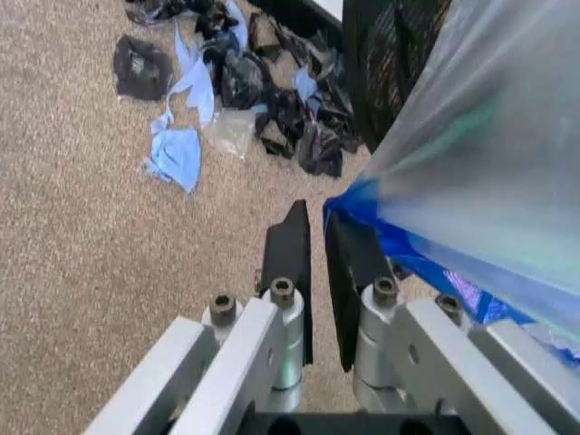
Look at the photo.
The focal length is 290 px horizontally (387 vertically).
Query: I'd like the distance from the camera to the spot at pixel (69, 275). Answer in a sentence.
Result: From the lens, the spot at pixel (69, 275) is about 26.2 centimetres away.
Query: Need the closer of the spot at pixel (99, 158) and the spot at pixel (231, 100) to the camera. Answer in a sentence.
Result: Comparing the spot at pixel (99, 158) and the spot at pixel (231, 100), the smaller distance from the camera belongs to the spot at pixel (99, 158).
Query: Depth estimate for the spot at pixel (63, 239), please. Answer in a sentence.
Result: The spot at pixel (63, 239) sits 26.4 centimetres from the camera.
